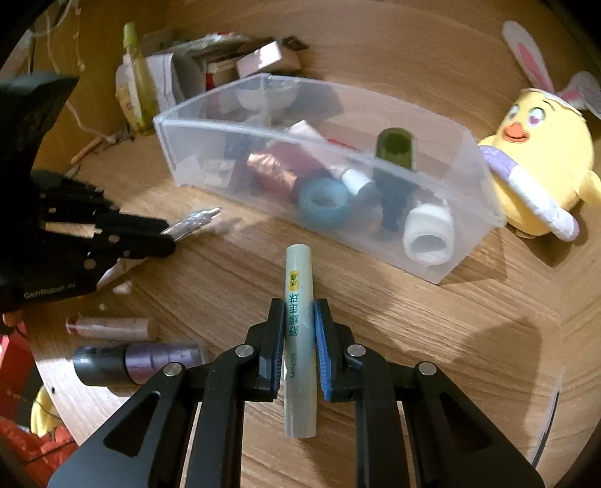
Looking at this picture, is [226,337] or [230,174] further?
[230,174]

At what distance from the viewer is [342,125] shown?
24.3cm

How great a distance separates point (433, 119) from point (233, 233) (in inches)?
8.98

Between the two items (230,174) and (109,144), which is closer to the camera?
(230,174)

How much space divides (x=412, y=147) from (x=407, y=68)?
181 mm

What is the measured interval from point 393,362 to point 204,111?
261mm

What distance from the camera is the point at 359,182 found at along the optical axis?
0.118 m

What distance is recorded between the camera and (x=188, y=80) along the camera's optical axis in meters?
0.242

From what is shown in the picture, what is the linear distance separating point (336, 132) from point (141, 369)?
293 mm

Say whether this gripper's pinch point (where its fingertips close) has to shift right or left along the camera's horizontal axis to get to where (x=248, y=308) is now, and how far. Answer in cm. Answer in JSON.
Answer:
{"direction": "left", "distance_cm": 3.0}

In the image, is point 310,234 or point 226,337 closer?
point 226,337

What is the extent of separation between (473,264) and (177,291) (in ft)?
0.768

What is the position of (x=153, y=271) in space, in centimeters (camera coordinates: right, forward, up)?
(-10.7, 15.0, -1.7)

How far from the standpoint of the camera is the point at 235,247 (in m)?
0.165

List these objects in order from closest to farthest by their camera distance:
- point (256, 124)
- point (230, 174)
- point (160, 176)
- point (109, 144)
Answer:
point (230, 174)
point (160, 176)
point (256, 124)
point (109, 144)

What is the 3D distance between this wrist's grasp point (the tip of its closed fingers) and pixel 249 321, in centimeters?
3.0

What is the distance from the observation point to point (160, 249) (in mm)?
143

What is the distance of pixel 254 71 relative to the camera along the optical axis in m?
0.257

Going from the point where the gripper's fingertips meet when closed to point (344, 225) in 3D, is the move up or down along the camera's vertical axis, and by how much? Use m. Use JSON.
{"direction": "up", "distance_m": 0.053}

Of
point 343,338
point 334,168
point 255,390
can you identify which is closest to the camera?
point 255,390

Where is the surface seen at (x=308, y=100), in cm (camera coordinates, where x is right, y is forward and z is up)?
(1.5, 23.6, 17.8)

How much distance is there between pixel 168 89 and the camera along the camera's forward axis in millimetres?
236

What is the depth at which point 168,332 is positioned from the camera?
4.85 inches

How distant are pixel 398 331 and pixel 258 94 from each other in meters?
0.294

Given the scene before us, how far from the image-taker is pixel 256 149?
0.134 meters

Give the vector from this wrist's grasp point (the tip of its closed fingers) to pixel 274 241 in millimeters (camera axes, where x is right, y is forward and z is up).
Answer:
(-17, 40, 42)

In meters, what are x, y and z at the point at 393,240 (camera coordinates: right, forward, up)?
(0.062, 0.138, 0.006)
